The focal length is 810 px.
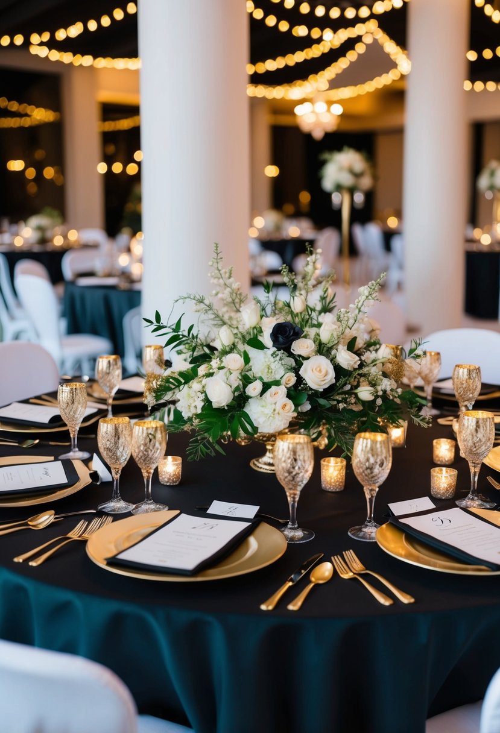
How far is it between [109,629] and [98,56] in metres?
11.6

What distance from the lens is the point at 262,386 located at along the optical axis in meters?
1.82

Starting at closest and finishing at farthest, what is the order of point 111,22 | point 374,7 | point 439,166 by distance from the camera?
point 439,166 → point 374,7 → point 111,22

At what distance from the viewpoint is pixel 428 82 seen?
5668 millimetres

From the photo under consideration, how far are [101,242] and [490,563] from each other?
951cm

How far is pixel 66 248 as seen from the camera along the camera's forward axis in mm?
8875

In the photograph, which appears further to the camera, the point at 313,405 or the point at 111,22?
the point at 111,22

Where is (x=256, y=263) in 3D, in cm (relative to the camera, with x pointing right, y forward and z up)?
(6, 708, 89)

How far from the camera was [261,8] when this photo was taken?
9547 mm

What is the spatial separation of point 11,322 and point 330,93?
10.8 metres

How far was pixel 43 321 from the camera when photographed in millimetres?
5234

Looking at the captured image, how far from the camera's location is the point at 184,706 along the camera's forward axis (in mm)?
1451

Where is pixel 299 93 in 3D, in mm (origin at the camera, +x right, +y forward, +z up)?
(893, 14711, 4941)

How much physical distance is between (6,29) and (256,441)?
31.2ft

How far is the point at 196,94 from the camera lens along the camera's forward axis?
3.66 m

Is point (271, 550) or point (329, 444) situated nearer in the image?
point (271, 550)

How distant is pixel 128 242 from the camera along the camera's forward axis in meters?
9.96

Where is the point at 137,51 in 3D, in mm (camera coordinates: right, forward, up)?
(-1590, 11484, 4444)

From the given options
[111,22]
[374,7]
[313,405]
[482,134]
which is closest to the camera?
[313,405]

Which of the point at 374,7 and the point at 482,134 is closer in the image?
the point at 374,7

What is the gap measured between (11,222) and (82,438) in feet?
37.4

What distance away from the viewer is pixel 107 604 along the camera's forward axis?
56.0 inches

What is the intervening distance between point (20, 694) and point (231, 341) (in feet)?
3.38
